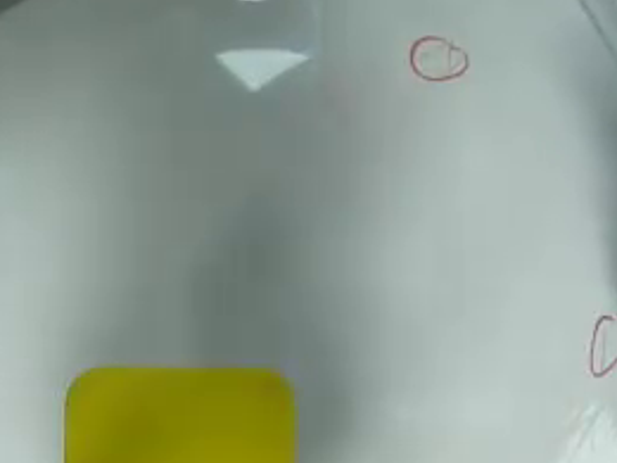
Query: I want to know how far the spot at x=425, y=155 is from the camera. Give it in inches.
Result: approx. 8.5 inches
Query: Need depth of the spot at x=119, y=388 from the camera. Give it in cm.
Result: approx. 8.5 centimetres
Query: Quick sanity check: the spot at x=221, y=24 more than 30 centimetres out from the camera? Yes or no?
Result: no
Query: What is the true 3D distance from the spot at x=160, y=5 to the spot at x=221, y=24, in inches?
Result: approx. 1.2 inches
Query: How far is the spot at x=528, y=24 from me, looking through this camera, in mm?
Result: approx. 290 millimetres
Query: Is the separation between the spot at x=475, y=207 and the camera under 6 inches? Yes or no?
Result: no
